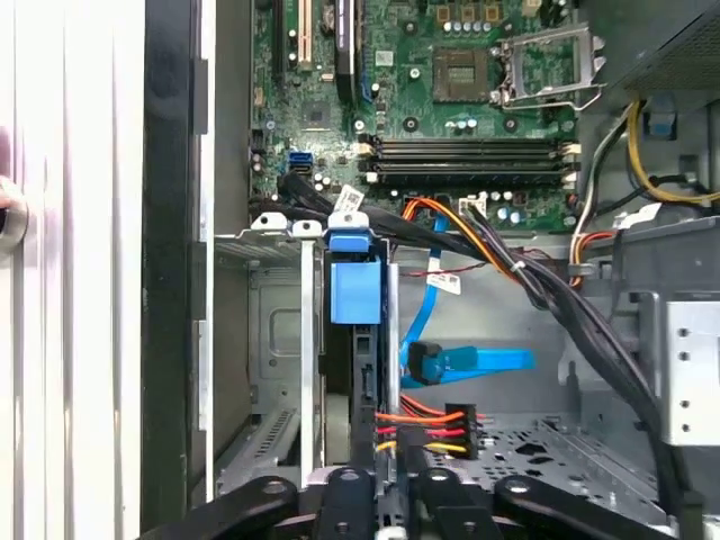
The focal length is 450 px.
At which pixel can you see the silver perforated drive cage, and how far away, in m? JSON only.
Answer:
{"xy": [545, 448], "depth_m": 0.295}

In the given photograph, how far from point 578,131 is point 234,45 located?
260 millimetres

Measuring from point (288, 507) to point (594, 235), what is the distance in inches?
11.21

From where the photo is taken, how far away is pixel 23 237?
0.353 meters

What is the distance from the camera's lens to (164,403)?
17.3cm

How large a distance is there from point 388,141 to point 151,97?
0.183 metres

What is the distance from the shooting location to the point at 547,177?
0.309 m

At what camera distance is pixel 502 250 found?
0.275m

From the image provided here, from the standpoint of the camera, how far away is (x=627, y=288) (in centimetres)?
27.1

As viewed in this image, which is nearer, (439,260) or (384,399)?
(384,399)

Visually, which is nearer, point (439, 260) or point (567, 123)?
point (439, 260)

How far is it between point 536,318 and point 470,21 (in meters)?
0.231

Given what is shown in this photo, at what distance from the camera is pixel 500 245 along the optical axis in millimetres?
276

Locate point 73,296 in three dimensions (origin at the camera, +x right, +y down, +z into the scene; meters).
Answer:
(-0.225, 0.017, 0.352)

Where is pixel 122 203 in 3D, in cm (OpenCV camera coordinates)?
(-18.7, -5.7, 35.4)

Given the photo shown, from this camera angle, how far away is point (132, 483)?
34.9cm

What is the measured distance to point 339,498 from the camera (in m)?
0.099

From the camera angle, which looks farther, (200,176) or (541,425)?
(541,425)
